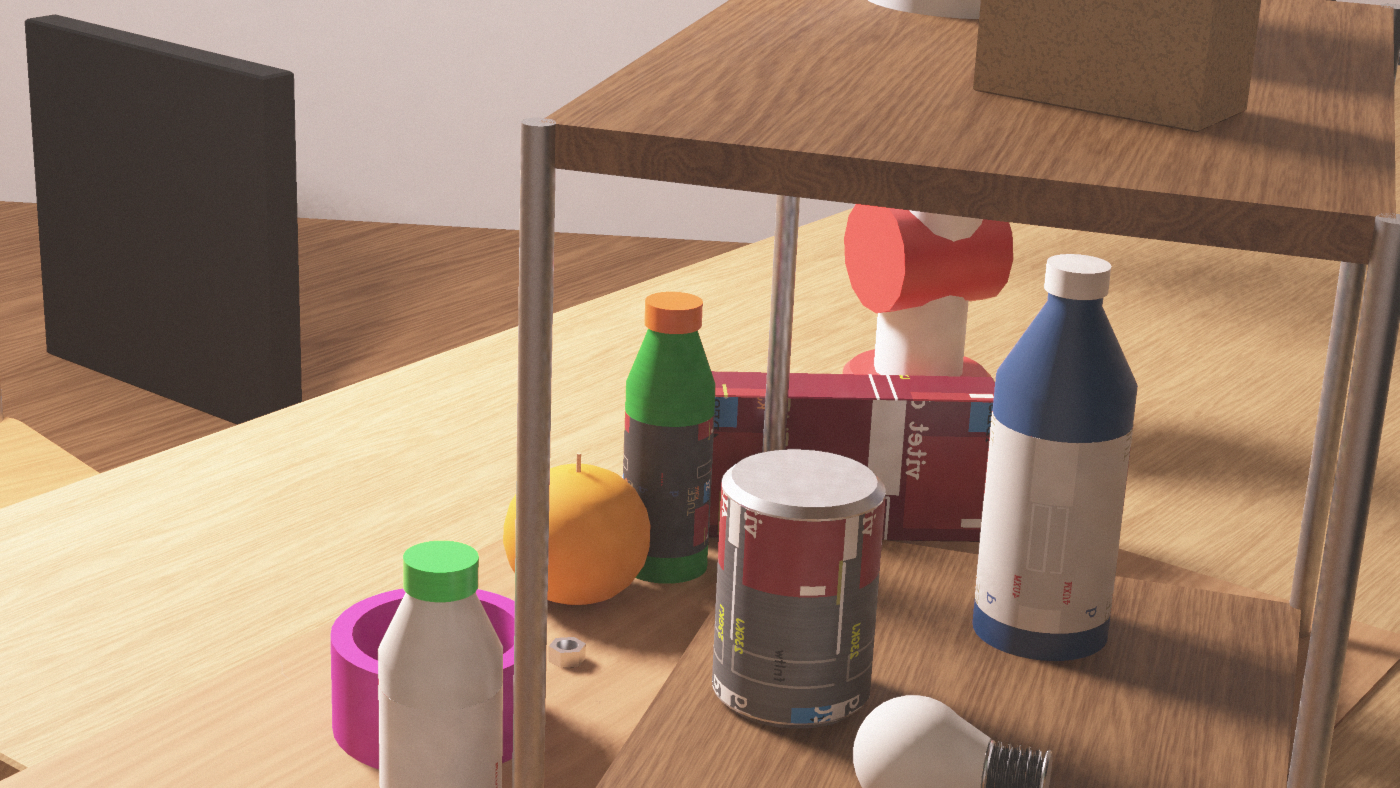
the spot at pixel (560, 205) observed depth - 4.483 m
lens-to-bottle at (1056, 475) distance - 1.047 m
the spot at pixel (936, 250) depth from viewpoint - 1.344 m
depth of the spot at pixel (1080, 593) - 1.070 m
real distance the bottle at (1056, 475) to the spot at pixel (1134, 650) - 0.111 m
the can at (797, 587) z distance from camera - 0.979 m
